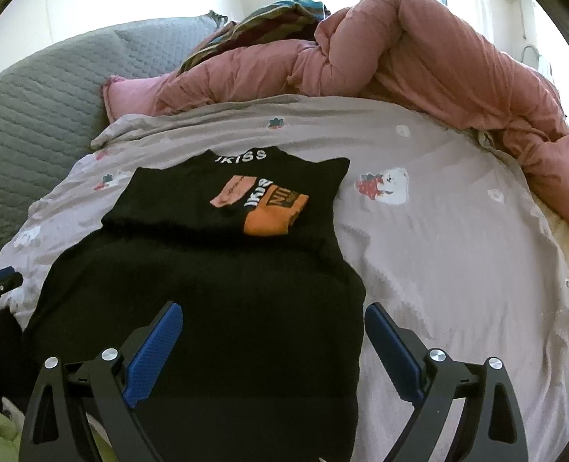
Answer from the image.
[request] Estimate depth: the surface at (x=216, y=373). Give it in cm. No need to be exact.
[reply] 15 cm
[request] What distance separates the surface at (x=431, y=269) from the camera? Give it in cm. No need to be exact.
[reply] 21 cm
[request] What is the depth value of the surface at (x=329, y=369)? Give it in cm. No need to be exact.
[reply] 14 cm
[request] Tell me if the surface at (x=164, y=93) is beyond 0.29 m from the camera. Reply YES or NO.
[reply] YES
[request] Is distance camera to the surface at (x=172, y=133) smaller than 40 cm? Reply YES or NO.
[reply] NO
